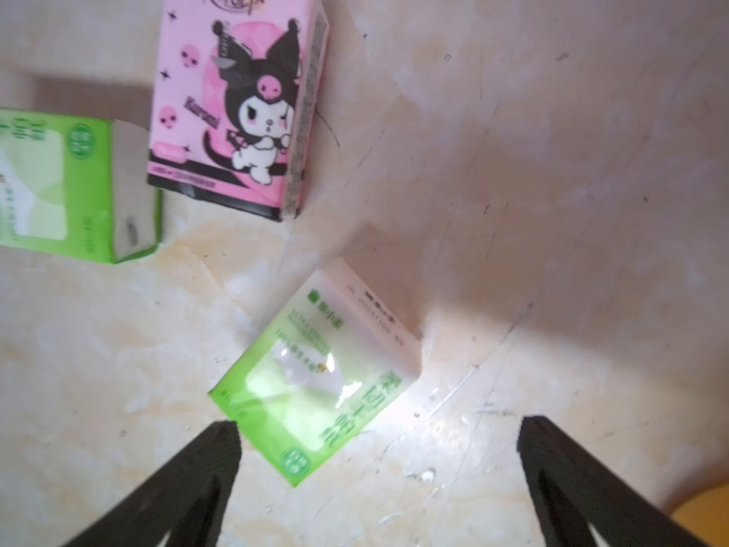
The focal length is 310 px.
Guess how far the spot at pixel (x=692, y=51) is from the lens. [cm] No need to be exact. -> 10 centimeters
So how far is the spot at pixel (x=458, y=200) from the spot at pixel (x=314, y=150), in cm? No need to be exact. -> 6 centimeters
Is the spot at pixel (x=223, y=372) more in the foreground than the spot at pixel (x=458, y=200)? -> no
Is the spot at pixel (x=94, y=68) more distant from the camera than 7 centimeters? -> yes
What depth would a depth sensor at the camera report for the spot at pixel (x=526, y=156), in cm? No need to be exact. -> 11 centimeters
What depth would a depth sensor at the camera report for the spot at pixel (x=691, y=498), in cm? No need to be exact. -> 12 centimeters
